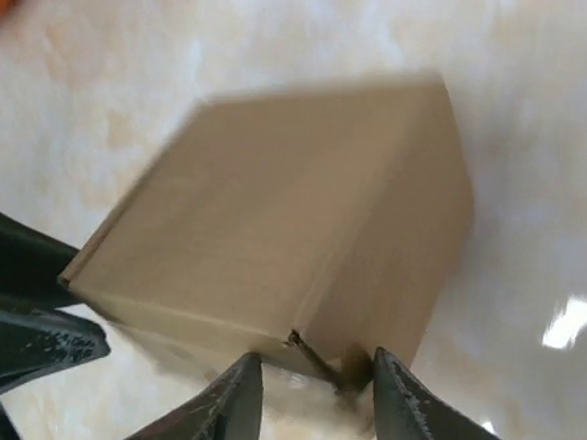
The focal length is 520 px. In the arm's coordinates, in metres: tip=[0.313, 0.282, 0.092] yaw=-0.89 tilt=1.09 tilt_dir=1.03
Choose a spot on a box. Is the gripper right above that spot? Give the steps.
Box: pixel (294, 229)
Where the gripper would land: (318, 363)
Gap right in the picture ≈ -0.001 m
Gap up in the picture ≈ 0.037 m
Picture right, in the arm's axes = (cos(yaw), sin(yaw)) = (cos(-0.89), sin(-0.89)) = (0.629, -0.777)
Picture up, in the arm's axes = (-sin(yaw), cos(yaw)) = (0.777, 0.629)
Move = gap right · picture right + gap up · picture up = -0.001 · (0.629, -0.777) + 0.037 · (0.777, 0.629) = (0.028, 0.024) m
Goal = tip + move = (0.313, 0.282) + (0.028, 0.024) = (0.341, 0.306) m
Distance to move = √(0.028² + 0.024²) = 0.037 m
Lined up (within 0.02 m)? 0.037 ≥ 0.02, so no
